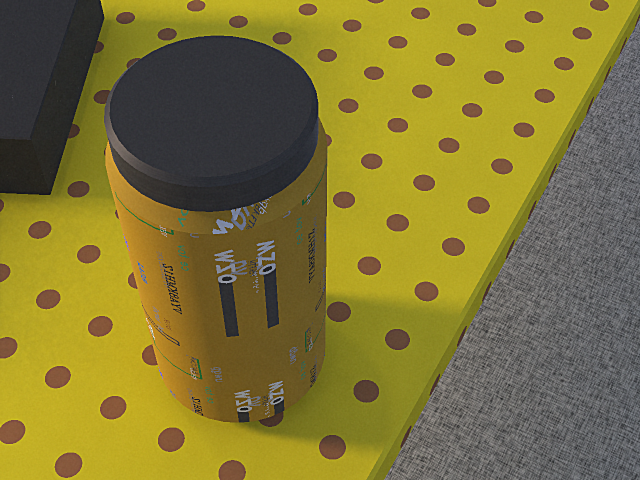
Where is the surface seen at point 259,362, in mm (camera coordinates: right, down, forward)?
(-22, 44, 342)

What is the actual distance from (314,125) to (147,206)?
55 millimetres

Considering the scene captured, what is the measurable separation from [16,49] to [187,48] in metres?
0.195

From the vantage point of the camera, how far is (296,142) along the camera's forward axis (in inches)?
10.85

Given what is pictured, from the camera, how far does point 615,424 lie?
118.9cm

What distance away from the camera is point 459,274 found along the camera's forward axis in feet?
1.401

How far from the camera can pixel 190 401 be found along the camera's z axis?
0.372 metres

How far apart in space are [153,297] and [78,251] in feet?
0.412

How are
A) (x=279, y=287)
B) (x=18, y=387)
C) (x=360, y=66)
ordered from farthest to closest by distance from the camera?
(x=360, y=66)
(x=18, y=387)
(x=279, y=287)

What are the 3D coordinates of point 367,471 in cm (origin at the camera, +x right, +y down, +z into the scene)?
(1.9, 9.0, 36.9)

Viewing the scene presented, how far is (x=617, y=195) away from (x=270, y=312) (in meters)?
1.198

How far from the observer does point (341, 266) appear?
0.430m

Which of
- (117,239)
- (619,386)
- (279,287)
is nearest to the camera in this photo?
(279,287)

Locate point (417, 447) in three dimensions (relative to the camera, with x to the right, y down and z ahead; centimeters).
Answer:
(12.1, 25.7, 117.0)

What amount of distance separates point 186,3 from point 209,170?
0.995 ft

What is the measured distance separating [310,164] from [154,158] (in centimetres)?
4.9

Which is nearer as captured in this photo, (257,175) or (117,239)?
(257,175)

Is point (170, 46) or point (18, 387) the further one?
point (18, 387)

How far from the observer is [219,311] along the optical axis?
31.2 cm

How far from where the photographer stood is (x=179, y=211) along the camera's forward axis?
280 millimetres

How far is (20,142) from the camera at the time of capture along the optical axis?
42.6 cm

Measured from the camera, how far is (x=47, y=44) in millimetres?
463
